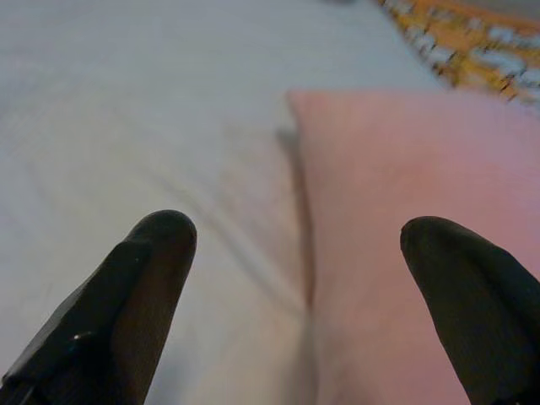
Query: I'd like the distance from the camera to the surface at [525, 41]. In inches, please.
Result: Looks like 42.7 in.
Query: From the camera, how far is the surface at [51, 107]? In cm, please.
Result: Depth: 41.2 cm.
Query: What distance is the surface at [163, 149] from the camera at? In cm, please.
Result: Approximately 40.4 cm.
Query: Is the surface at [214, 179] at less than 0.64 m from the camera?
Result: Yes
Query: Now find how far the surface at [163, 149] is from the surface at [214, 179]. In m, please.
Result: ~0.073 m
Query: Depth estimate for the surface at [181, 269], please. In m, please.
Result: 0.097 m from the camera.
